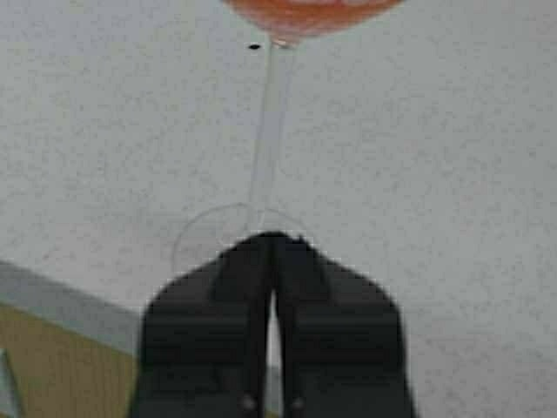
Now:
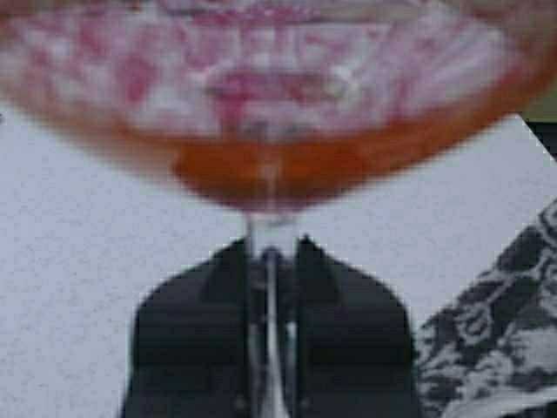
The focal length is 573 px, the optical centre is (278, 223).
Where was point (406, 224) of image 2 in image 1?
[415, 27]
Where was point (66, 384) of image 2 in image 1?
[146, 64]
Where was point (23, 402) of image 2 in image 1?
[118, 67]
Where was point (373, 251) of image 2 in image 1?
[381, 38]
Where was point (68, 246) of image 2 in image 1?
out of view
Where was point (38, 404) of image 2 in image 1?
[128, 70]
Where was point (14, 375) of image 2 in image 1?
[112, 53]
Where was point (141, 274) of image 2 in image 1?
[203, 17]
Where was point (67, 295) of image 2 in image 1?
[148, 19]
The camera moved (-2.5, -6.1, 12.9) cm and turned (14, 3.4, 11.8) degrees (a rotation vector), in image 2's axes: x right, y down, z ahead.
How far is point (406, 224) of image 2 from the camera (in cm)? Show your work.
Same point in image 1: (415, 27)
Lens distortion: small
Corrected for the turn = (415, 27) rotated by (-14, -3.4, -11.8) degrees = (347, 156)
Shift in y = 156 − 224 = -68 px
Pixels from centre = 156 − 223 = -67 px
Depth = (focal length × move down − pixels from centre × move ahead) ÷ shift = (573 × (-6.1) − (-67) × 12.9) ÷ (-68) = (-3495.3 − (-864.3)) ÷ (-68) = -2631 ÷ (-68) = 38.7 cm
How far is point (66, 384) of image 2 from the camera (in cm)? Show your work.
Same point in image 1: (146, 64)
Lens distortion: small
Corrected for the turn = (146, 64) rotated by (-14, -3.4, -11.8) degrees = (99, 239)
Shift in y = 239 − 384 = -145 px
Pixels from centre = 239 − 223 = 16 px
Depth = (focal length × move down − pixels from centre × move ahead) ÷ shift = (573 × (-6.1) − 16 × 12.9) ÷ (-145) = (-3495.3 − 206.4) ÷ (-145) = -3701.7 ÷ (-145) = 25.5 cm
